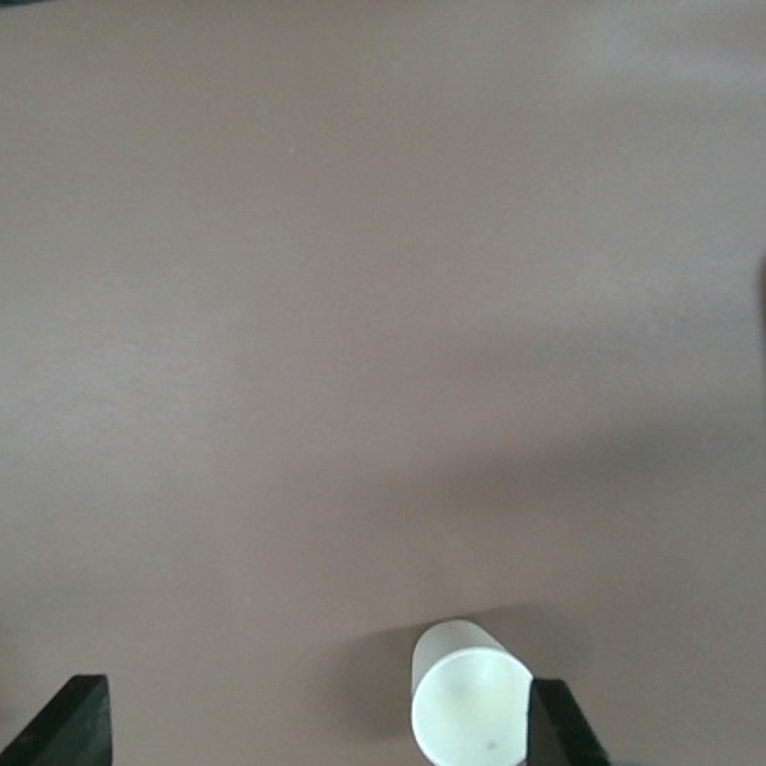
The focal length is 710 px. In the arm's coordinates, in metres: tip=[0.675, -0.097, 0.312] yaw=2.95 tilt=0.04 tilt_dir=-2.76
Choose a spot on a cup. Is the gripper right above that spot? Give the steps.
Cup: pixel (470, 686)
Where the gripper would land: (332, 510)
Offset right in the picture ~ 0.078 m
Offset up in the picture ~ -0.094 m
Picture right, in the arm's axes = (cos(yaw), sin(yaw)) = (cos(2.95), sin(2.95)) = (-0.982, 0.190)
Picture up, in the arm's axes = (-sin(yaw), cos(yaw)) = (-0.190, -0.982)
Move = offset right * picture right + offset up * picture up = 0.078 * (-0.982, 0.190) + (-0.094) * (-0.190, -0.982) = (-0.059, 0.107) m
New position = tip + move = (0.675, -0.097) + (-0.059, 0.107) = (0.616, 0.010) m
Length of the move = sqrt((-0.059)**2 + 0.107**2) = 0.122 m
Lined up (within 0.02 m)? 0.122 >= 0.02, so no
